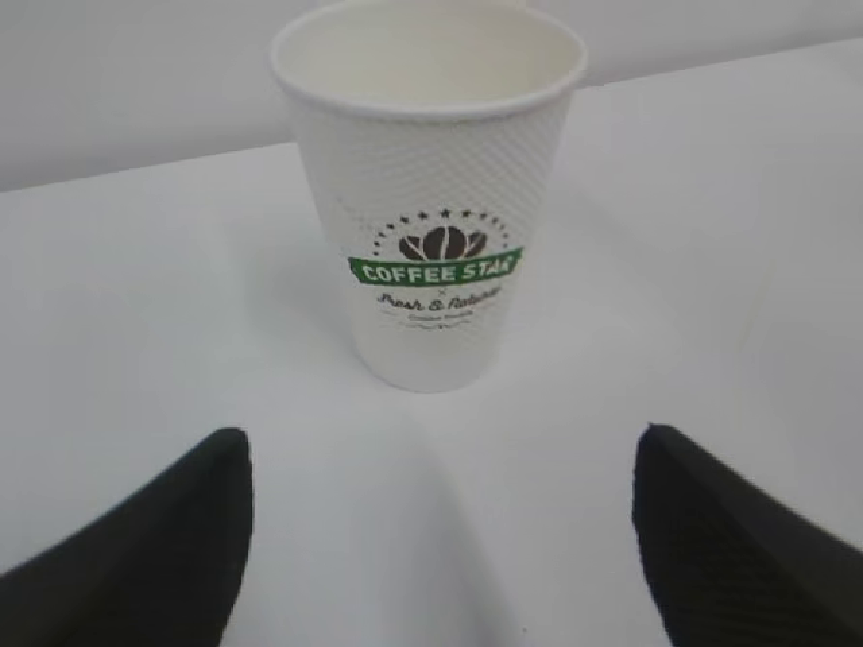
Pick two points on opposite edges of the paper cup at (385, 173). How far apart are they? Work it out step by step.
True size ≈ 7.9 cm
Opposite edges: (300, 147), (537, 220)
Size in pixels = √((537 − 300)² + (220 − 147)²) = 248 px
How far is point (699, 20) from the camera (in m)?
0.494
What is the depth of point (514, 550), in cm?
20.7
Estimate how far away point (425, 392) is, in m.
0.257
